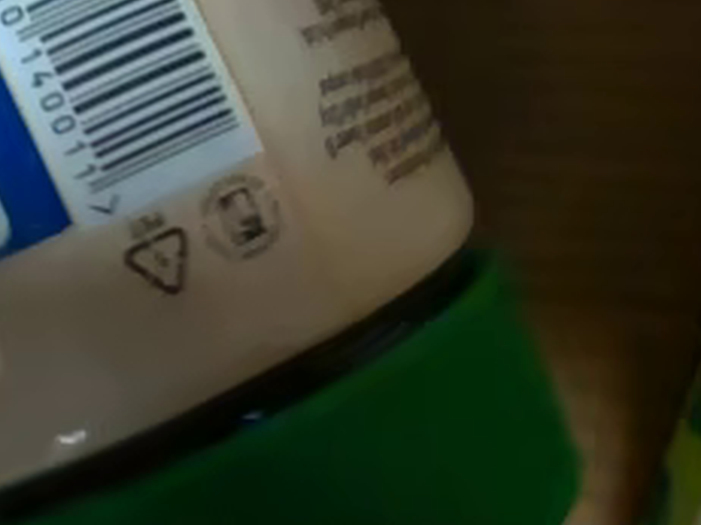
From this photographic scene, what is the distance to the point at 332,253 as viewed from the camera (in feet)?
0.248

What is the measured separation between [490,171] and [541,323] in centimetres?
2.1

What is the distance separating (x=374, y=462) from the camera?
75 millimetres

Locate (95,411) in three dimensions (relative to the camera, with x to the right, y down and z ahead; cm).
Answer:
(-1.9, 1.1, 7.1)

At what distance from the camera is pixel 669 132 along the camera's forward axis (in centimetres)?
13.9

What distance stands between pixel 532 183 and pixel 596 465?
0.039 m

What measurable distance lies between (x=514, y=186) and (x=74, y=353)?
0.080m

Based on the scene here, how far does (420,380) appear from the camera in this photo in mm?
77

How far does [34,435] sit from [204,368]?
0.045 ft

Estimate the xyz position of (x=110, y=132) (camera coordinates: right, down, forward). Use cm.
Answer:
(-1.7, -0.9, 7.0)

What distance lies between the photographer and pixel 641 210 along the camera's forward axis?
5.48 inches

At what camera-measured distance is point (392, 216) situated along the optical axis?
0.080 meters

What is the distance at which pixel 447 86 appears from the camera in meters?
0.136

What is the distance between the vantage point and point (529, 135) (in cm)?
13.7

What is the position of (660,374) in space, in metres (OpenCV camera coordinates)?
(0.039, 0.015, 0.141)

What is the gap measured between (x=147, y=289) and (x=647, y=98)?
8.7 cm

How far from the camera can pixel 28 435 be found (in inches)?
2.78
